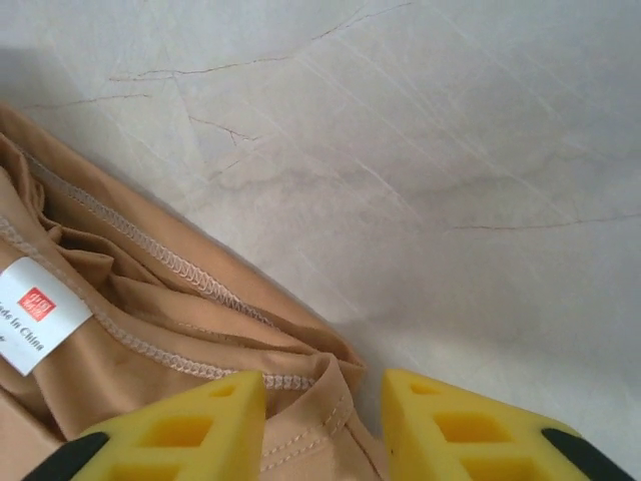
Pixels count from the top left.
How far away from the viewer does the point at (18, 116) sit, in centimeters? 15.2
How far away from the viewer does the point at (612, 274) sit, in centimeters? 10.0
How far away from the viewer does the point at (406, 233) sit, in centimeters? 11.6
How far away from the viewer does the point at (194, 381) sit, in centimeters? 12.5
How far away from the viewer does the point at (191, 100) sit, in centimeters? 13.7
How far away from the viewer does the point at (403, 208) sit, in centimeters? 11.6
